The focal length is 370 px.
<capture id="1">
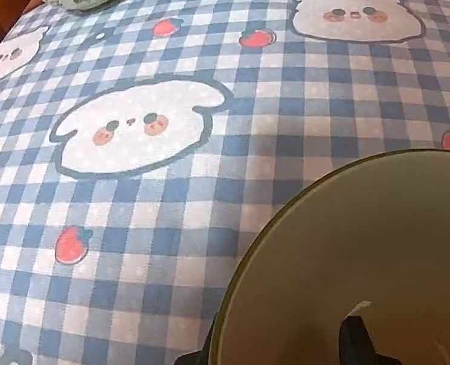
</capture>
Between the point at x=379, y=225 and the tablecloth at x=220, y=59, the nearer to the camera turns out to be the point at x=379, y=225.
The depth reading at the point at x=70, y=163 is 220 millimetres.
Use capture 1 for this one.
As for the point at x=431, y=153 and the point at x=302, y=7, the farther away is the point at x=302, y=7.
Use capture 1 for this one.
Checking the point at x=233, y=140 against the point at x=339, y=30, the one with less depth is the point at x=233, y=140.
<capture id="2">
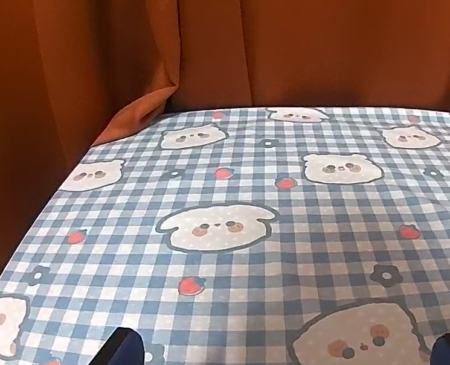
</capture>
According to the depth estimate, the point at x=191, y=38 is 556 millimetres from the camera.
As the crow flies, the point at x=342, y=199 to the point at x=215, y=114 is 312 millimetres.
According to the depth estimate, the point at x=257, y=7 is 538 millimetres from the camera.
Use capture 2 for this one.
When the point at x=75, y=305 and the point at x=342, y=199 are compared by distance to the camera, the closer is the point at x=75, y=305.
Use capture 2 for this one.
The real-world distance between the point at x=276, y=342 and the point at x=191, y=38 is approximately 469 millimetres.
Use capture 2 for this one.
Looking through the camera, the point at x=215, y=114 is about 634 millimetres away.
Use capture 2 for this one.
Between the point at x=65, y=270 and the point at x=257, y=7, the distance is 457 millimetres.
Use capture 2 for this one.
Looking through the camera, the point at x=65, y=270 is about 336 millimetres away.
